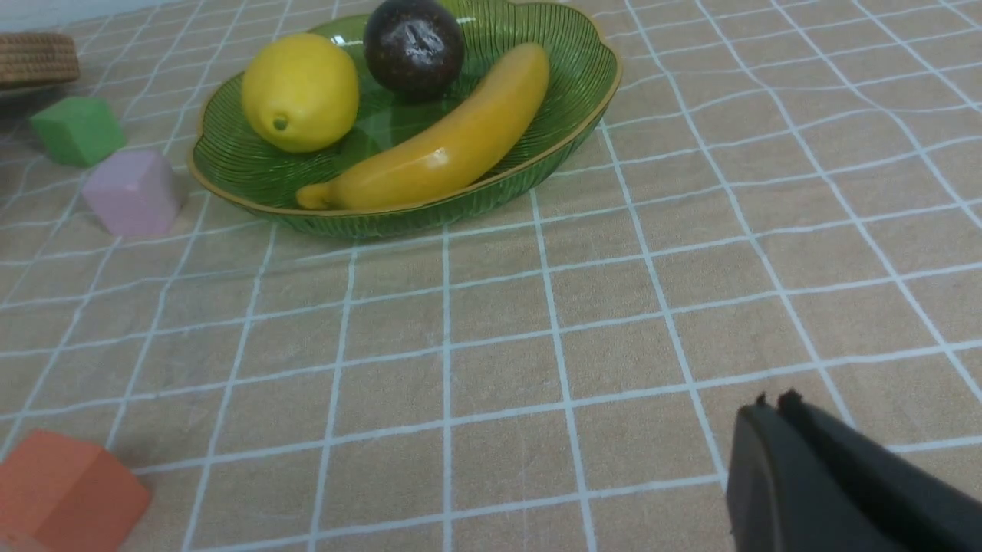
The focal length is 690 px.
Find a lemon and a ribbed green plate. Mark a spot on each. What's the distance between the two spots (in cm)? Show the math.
Lemon: at (301, 73), depth ≈ 38.9 cm
Ribbed green plate: at (254, 175), depth ≈ 40.9 cm
Offset in the image plane ≈ 6.3 cm
Depth offset = 40.9 - 38.9 = 2.0 cm
Total distance = sqrt(offset in the image plane^2 + depth offset^2) = sqrt(6.3^2 + 2.0^2) = 6.6 cm
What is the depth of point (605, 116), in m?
0.424
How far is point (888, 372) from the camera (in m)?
0.259
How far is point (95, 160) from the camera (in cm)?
48.4
